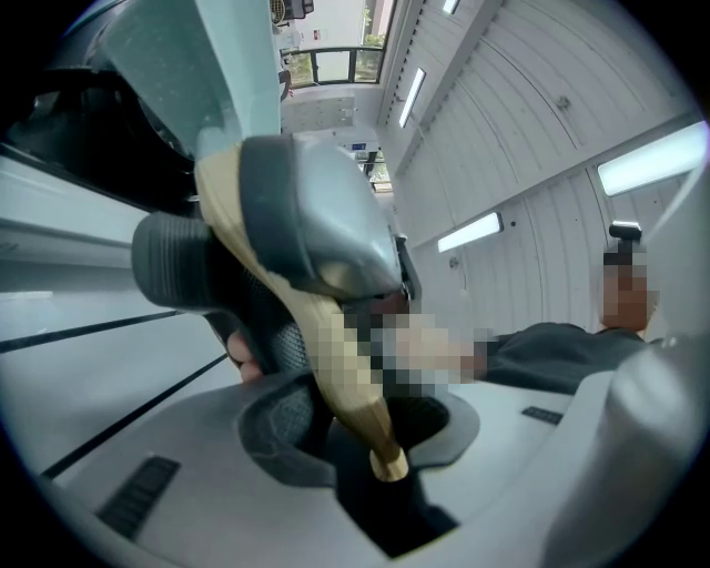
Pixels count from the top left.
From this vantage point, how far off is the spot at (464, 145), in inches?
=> 65.8 inches from the camera.
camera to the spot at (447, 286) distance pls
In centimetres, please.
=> Maybe 287.4 centimetres.
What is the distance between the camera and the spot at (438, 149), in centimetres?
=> 218.9 centimetres or so.
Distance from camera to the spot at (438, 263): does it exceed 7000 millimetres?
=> No
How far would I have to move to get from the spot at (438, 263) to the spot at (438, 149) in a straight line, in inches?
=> ~81.1 inches
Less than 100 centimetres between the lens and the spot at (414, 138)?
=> No
